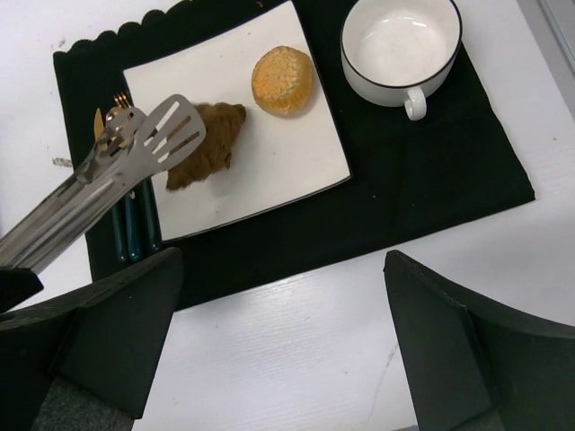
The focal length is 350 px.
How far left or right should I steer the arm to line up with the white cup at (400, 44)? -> 4.4 in right, more or less.
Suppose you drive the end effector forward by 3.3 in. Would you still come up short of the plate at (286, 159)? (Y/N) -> Y
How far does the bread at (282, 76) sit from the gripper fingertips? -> The fingertips are 9.5 in from the bread at (282, 76).
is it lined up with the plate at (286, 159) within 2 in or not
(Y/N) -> N
